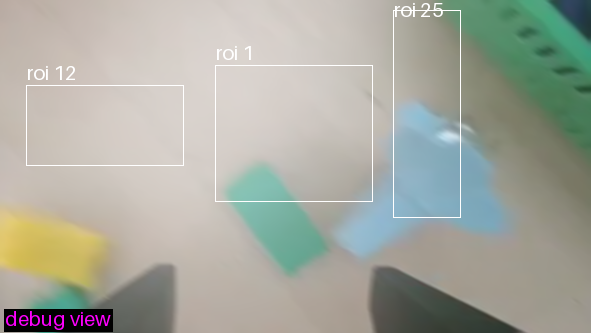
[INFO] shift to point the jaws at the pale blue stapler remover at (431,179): Right: 43 mm, up: 14 mm
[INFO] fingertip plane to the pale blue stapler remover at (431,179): 34 mm
